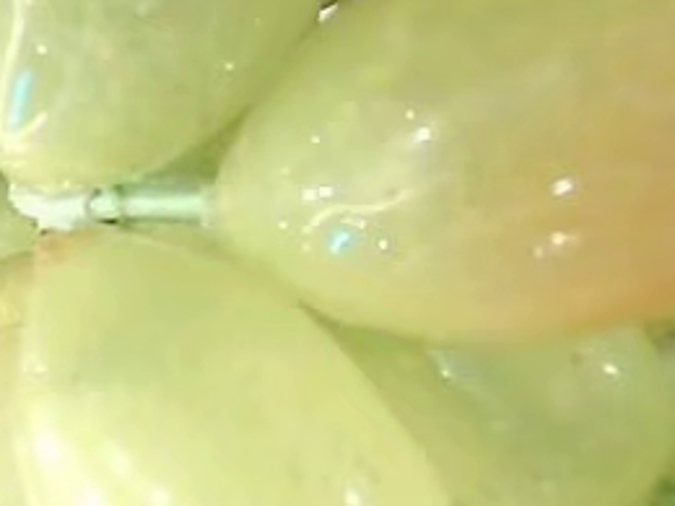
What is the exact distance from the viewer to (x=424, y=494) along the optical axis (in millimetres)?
65

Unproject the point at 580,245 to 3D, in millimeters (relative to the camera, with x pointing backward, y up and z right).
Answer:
(-58, 1, 16)

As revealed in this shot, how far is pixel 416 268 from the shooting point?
0.059 m

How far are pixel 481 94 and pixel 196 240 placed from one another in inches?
1.02

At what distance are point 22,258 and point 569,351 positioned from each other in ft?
0.167

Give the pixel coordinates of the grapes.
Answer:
[541, 131]

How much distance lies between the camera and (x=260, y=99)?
6.4 centimetres

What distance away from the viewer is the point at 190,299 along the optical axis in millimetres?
65

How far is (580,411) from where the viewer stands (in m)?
0.068

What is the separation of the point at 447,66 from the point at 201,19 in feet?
0.057

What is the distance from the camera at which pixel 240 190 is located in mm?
64

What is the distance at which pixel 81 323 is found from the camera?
0.216 feet

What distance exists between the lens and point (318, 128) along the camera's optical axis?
60 mm

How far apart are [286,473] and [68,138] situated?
1.18 inches

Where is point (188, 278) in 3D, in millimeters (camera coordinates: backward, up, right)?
(-66, -2, -12)
